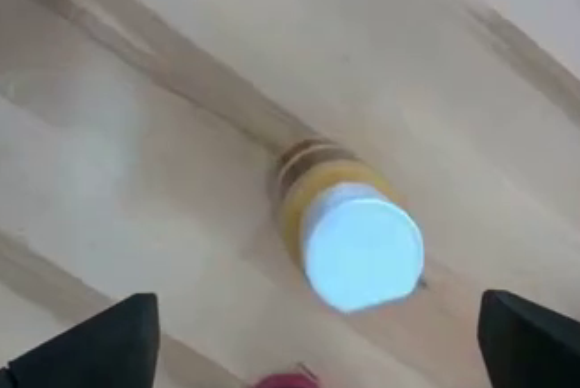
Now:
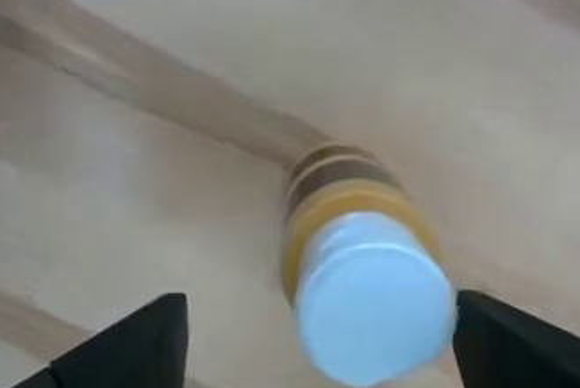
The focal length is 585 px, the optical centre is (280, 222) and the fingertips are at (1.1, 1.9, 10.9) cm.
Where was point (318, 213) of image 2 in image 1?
[321, 180]
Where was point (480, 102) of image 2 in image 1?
[442, 122]
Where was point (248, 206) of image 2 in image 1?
[236, 183]
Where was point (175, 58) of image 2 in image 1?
[194, 42]
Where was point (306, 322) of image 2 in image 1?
[310, 261]
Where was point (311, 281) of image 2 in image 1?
[319, 226]
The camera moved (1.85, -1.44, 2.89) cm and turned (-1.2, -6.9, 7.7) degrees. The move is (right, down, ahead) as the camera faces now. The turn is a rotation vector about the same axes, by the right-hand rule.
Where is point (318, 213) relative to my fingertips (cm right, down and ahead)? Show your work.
Same point in image 1: (321, 180)
Lens distortion: small
Without the rotation = (321, 180) rotated by (1.2, 6.9, -7.7) degrees = (386, 157)
Disparity in x = 386 - 318 = 68 px
Pixels from centre = 386 - 280 = 106 px
Depth = (focal length × move right - pixels from centre × move ahead) / disparity = (585 × 1.85 - 106 × 2.89) / 68 = (1082.25 - 306.34) / 68 = 775.91 / 68 = 11.4 cm
Right of the camera = (x - centre x) × depth / focal length = (318 - 280) × 11.4 / 585 = 0.7 cm
Down from the camera = (y - centre y) × depth / focal length = (213 - 222) × 11.4 / 585 = -0.2 cm
From the fingertips = (right, down, depth) - fingertips = (0.7, -0.2, 11.4) - (1.1, 1.9, 10.9) = (-0.4, -2.1, 0.5) cm
Between the fingers? maybe
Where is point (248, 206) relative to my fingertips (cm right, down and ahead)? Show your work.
Same point in image 1: (236, 183)
Lens distortion: small
Without the rotation = (236, 183) rotated by (1.2, 6.9, -7.7) degrees = (301, 172)
Disparity in x = 301 - 248 = 53 px
Pixels from centre = 301 - 280 = 21 px
Depth = (focal length × move right - pixels from centre × move ahead) / disparity = (585 × 1.85 - 21 × 2.89) / 53 = (1082.25 - 60.69) / 53 = 1021.56 / 53 = 19.3 cm
Right of the camera = (x - centre x) × depth / focal length = (248 - 280) × 19.3 / 585 = -1.1 cm
Down from the camera = (y - centre y) × depth / focal length = (206 - 222) × 19.3 / 585 = -0.5 cm
From the fingertips = (right, down, depth) - fingertips = (-1.1, -0.5, 19.3) - (1.1, 1.9, 10.9) = (-2.2, -2.4, 8.4) cm
Between the fingers? no
